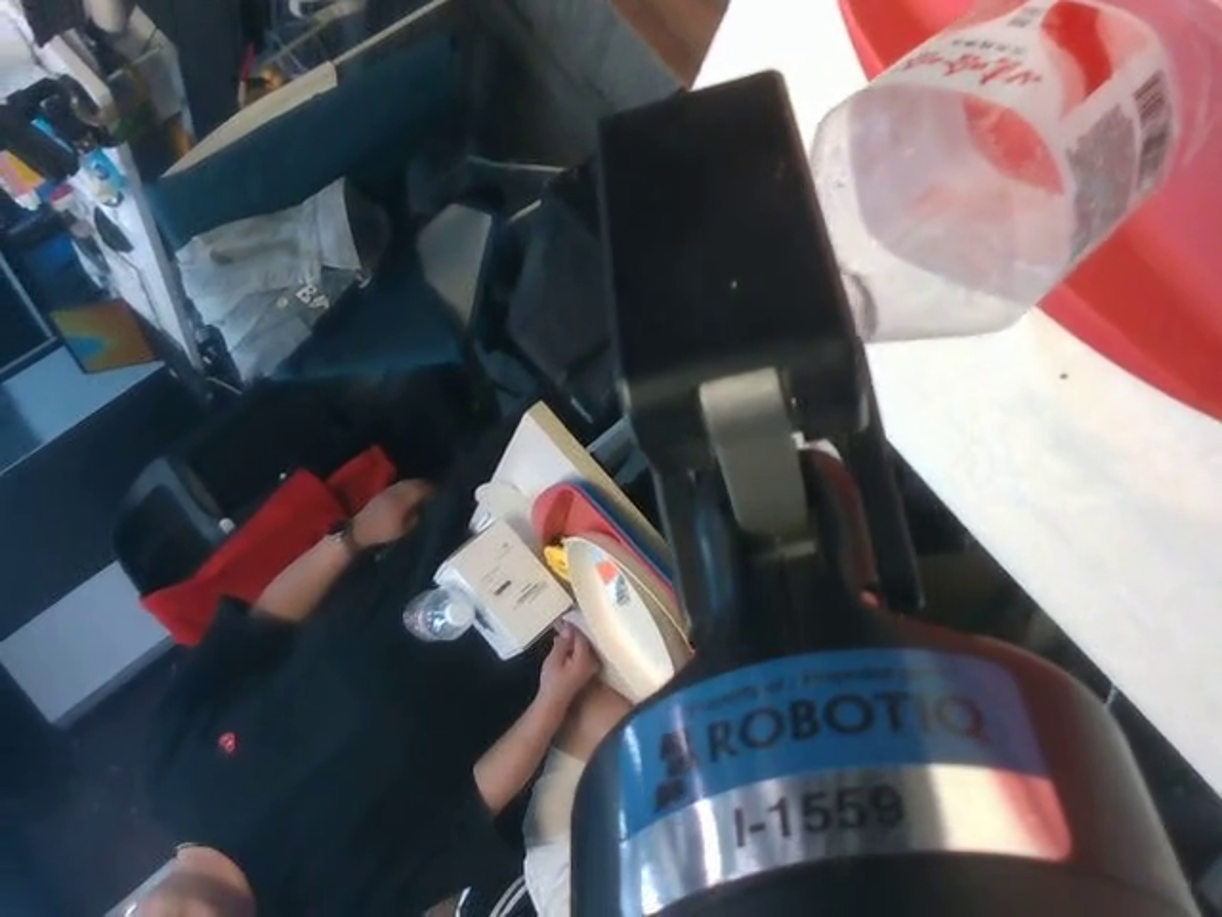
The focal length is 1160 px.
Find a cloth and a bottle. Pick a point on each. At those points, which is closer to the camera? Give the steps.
Cloth: pixel (298, 514), depth: about 233.3 cm
Bottle: pixel (986, 163), depth: about 27.4 cm
Comparison: 27.4 < 233.3
Closer: bottle
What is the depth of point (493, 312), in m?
2.319
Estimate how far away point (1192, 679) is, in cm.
61.4
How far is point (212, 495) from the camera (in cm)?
233.9
